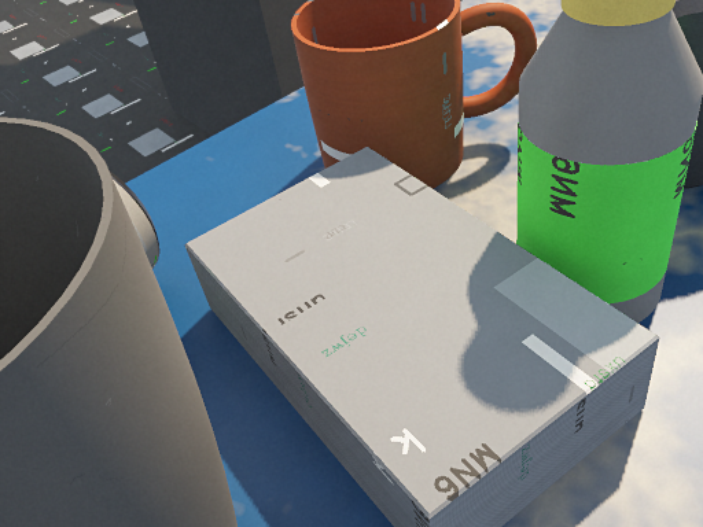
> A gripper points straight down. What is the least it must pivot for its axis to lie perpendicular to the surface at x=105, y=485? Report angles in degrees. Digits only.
88
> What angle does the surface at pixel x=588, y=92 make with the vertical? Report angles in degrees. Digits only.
29
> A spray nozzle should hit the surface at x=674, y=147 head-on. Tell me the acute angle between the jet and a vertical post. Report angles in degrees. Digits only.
89
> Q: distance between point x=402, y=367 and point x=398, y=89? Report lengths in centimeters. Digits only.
12.7
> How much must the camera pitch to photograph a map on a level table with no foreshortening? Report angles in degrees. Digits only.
48
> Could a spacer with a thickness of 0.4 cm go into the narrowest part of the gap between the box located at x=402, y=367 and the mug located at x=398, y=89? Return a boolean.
true
